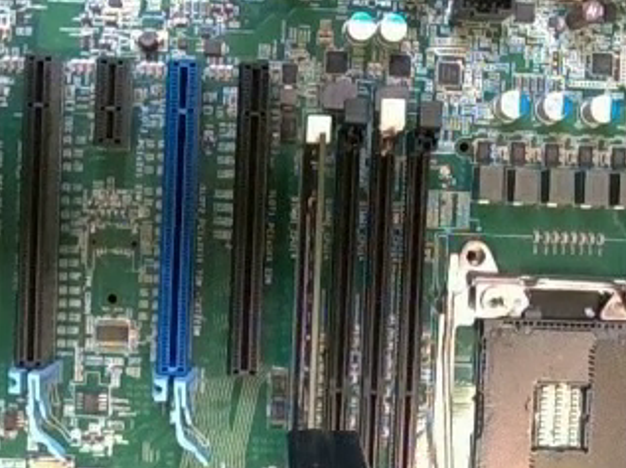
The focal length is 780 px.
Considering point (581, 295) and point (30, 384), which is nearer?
point (30, 384)

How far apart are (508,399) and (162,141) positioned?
129mm

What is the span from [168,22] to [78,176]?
0.053 meters

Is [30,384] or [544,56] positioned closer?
[30,384]

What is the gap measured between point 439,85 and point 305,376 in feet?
0.313

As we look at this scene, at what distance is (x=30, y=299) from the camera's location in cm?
22.1

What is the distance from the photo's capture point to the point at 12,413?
22.7 cm

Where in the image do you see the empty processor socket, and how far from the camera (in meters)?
(559,413), 0.239 meters

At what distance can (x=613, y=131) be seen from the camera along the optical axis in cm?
23.9

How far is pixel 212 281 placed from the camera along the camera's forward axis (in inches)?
9.10

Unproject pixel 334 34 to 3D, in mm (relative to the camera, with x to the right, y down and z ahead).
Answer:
(6, -59, 232)

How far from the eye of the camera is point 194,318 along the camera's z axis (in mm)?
231

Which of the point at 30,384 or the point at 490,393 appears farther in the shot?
the point at 490,393

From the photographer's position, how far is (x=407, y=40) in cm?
23.3

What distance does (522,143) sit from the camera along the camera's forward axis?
0.235m

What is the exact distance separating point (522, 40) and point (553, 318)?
0.275 ft

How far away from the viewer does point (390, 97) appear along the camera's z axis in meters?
0.227

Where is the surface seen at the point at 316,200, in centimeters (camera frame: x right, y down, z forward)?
(0.1, -1.0, 23.0)
